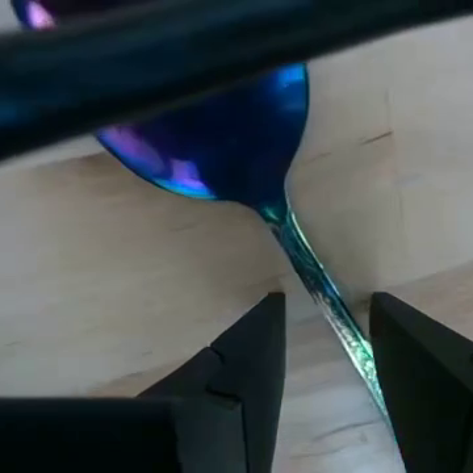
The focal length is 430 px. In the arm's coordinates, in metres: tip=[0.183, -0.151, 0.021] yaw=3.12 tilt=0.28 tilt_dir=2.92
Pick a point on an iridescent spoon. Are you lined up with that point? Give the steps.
Iridescent spoon: at (214, 149)
Where the gripper would land: (326, 307)
Gap right in the image ≈ -0.027 m
Gap up in the image ≈ 0.044 m
Image right, in the arm's axes = (cos(yaw), sin(yaw)) = (cos(3.12), sin(3.12)) = (-1.000, 0.022)
Image up, in the arm's axes = (-sin(yaw), cos(yaw)) = (-0.022, -1.000)
Move = gap right · image right + gap up · image up = -0.027 · (-1.000, 0.022) + 0.044 · (-0.022, -1.000) = (0.026, -0.045) m
New position = tip + move = (0.183, -0.151) + (0.026, -0.045) = (0.209, -0.196) m
Length of the move = √(0.026² + (-0.045)²) = 0.052 m
Lined up (within 0.02 m)? 0.052 ≥ 0.02, so no
